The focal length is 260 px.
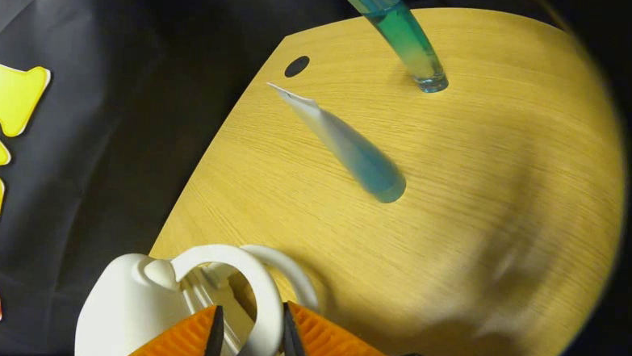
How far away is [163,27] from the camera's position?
358mm

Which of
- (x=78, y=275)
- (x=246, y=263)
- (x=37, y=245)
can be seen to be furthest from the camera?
(x=78, y=275)

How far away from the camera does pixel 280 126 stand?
0.370 m

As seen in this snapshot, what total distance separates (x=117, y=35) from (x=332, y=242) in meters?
0.537

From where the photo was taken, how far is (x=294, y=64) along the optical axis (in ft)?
1.454

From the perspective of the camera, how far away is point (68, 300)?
0.323 m

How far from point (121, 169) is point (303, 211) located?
0.378m

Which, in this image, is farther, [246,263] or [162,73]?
[162,73]

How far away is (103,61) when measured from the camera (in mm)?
303

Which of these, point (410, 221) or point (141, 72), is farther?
point (141, 72)

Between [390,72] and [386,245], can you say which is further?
[390,72]

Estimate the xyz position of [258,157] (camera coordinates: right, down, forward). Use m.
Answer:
(-0.082, -0.035, 0.365)

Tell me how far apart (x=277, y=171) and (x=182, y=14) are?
432 mm

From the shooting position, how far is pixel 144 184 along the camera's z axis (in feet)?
1.402

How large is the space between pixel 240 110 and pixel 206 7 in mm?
287

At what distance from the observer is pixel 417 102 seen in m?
0.248

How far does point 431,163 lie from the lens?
0.211m

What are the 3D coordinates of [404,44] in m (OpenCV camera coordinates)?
(0.092, -0.140, 0.200)

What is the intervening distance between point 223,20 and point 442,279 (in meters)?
0.610

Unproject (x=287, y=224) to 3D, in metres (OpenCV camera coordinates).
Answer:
(-0.030, 0.056, 0.271)

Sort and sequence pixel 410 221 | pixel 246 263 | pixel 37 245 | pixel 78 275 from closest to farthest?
1. pixel 246 263
2. pixel 410 221
3. pixel 37 245
4. pixel 78 275

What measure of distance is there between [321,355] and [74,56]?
1.901 ft

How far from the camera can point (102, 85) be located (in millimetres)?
318
